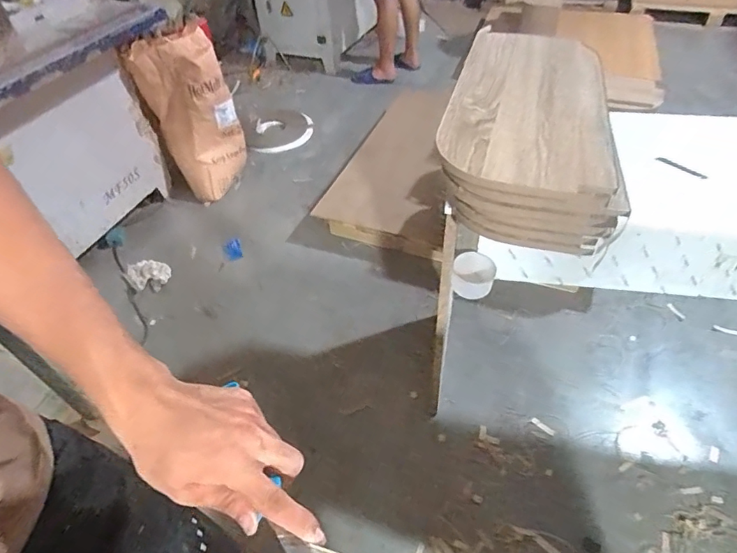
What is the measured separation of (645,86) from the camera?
2.176m

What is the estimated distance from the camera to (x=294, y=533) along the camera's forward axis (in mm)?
358

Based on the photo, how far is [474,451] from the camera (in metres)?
1.382

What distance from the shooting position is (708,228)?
3.311ft

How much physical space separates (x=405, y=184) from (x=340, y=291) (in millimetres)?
564

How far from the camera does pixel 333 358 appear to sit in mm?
1694

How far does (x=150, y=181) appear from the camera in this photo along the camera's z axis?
87.25 inches

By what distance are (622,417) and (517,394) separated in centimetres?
31.1

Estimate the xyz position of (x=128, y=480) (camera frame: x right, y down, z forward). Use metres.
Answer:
(-0.256, 0.217, 0.506)

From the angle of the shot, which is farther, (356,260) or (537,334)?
(356,260)

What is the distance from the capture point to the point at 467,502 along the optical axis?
126.3 centimetres

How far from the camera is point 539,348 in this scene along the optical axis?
5.564 feet

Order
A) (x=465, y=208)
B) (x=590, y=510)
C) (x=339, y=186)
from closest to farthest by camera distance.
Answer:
(x=465, y=208), (x=590, y=510), (x=339, y=186)

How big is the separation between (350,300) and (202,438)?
1.508m

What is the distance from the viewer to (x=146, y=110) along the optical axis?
2.103 meters

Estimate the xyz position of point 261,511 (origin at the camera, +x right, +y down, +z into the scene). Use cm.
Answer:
(-8.1, 17.8, 36.0)

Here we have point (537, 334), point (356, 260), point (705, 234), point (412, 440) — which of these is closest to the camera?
point (705, 234)

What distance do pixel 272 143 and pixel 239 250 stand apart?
0.998 metres

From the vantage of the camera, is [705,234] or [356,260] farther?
[356,260]

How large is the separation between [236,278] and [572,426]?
1377 millimetres

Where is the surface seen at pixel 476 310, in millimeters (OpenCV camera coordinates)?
(416, 131, 1835)

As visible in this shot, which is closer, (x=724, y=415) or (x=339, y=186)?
(x=724, y=415)

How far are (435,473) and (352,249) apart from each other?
1.031m
